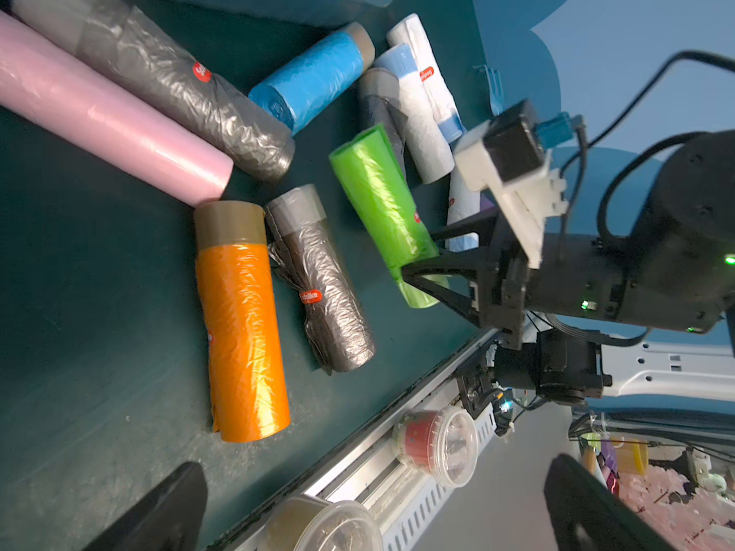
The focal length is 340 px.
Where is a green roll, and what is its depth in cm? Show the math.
Pixel: (368, 172)
Edges: (368, 233), (416, 209)
Size in pixels = √((416 − 368)² + (233 − 209)²) = 54 px
Physical size ≈ 4.4 cm
Depth = focal length × physical size ÷ size in pixels = 340 × 4.4 ÷ 54 = 27.7 cm
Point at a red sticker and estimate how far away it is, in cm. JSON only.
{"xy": [200, 71], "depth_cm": 21.4}
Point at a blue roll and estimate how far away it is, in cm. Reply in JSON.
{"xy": [294, 94], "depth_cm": 26.4}
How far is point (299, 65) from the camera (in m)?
0.277
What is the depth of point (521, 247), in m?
0.225
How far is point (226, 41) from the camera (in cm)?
27.1
